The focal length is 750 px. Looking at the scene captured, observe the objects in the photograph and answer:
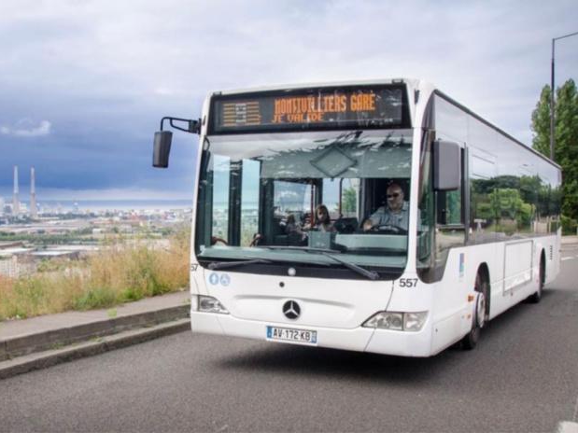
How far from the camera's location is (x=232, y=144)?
7.99 meters

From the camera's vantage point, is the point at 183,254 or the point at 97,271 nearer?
the point at 97,271

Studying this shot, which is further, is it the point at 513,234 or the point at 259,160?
the point at 513,234

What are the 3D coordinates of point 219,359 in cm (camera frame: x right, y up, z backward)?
(-78, -162, -847)

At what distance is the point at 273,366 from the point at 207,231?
163cm

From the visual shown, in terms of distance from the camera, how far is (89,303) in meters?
10.9

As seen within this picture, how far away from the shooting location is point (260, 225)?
26.1ft

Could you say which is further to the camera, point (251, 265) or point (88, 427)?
point (251, 265)

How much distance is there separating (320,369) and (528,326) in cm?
478

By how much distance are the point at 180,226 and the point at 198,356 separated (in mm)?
7052

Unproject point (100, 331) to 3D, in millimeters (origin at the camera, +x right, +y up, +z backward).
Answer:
(-2348, -1435, -9331)

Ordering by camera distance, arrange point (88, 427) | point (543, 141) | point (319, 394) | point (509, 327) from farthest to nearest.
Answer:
1. point (543, 141)
2. point (509, 327)
3. point (319, 394)
4. point (88, 427)

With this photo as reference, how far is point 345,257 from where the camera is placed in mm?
7230

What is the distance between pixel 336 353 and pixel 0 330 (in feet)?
13.0

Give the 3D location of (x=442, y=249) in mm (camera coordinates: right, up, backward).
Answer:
(1536, -332, -7563)

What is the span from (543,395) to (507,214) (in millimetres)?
4578

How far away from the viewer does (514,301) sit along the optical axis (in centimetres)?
1190

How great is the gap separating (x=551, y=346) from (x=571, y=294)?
724 centimetres

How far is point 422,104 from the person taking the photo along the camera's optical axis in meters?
7.25

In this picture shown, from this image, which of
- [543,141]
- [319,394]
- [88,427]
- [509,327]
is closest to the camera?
[88,427]

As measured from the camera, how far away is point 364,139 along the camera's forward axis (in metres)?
7.40

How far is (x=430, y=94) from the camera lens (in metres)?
7.44

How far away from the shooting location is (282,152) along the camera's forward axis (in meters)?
7.78
